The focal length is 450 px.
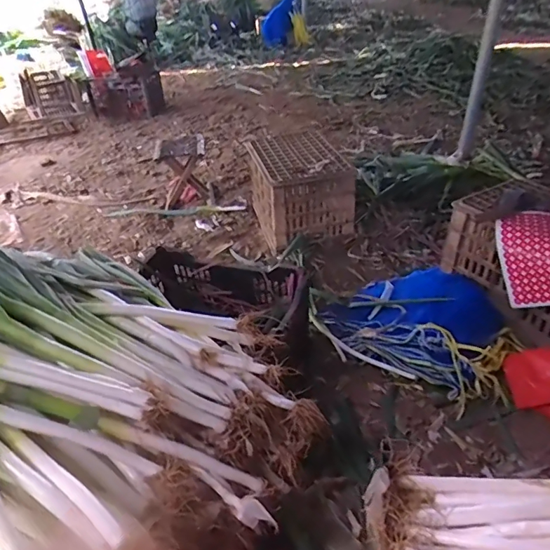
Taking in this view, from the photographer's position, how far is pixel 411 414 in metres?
1.11

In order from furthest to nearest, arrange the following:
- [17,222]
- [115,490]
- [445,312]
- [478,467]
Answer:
[17,222], [445,312], [478,467], [115,490]

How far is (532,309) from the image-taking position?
1.25 metres

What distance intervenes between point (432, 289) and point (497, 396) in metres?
0.40

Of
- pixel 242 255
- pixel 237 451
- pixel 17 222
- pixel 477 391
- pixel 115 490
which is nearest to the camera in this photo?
pixel 115 490

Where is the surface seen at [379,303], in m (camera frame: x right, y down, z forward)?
(0.326, 0.088, 1.383)

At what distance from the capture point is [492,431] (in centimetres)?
105.7

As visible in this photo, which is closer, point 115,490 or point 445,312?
point 115,490

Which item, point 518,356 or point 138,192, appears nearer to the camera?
point 518,356

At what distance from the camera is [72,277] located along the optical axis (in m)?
0.95

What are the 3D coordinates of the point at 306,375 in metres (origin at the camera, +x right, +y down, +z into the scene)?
(0.081, 0.261, 1.156)

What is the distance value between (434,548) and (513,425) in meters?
0.60

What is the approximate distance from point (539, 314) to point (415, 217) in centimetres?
71.3

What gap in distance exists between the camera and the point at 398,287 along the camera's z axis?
141.7cm

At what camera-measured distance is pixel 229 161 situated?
8.411 feet

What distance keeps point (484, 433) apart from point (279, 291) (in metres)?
0.61

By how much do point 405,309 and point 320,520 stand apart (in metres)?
0.62

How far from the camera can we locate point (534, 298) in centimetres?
118.0

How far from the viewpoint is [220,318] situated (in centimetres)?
92.4

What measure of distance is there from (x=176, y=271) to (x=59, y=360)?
601 mm

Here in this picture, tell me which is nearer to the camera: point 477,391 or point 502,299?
point 477,391

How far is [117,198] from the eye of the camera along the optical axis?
2.20 m

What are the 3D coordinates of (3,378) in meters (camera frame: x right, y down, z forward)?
(-0.400, 0.153, 0.657)
